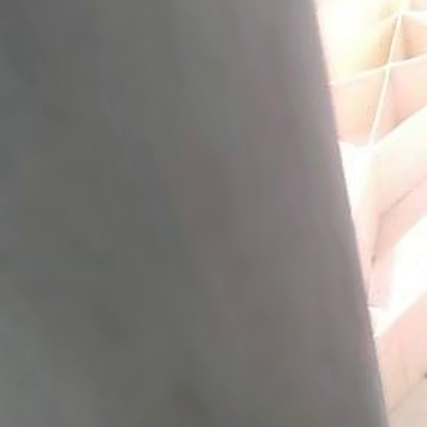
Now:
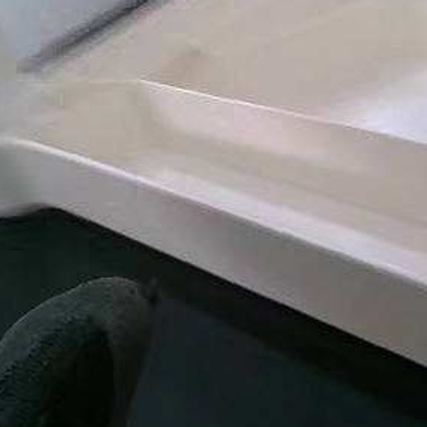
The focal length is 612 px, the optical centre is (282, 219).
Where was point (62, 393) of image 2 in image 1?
on the gripper
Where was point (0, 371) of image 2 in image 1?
on the gripper
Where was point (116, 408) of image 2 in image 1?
on the gripper
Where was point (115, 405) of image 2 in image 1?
on the gripper
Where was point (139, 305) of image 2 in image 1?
on the gripper
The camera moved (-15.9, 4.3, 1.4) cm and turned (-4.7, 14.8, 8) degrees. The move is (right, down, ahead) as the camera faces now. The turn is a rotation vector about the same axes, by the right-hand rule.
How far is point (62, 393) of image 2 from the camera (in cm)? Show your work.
Same point in image 1: it moves with the camera, so can't triangulate
Depth ≈ 6.8 cm
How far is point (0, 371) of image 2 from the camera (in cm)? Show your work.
Same point in image 1: it moves with the camera, so can't triangulate
Depth ≈ 6.8 cm
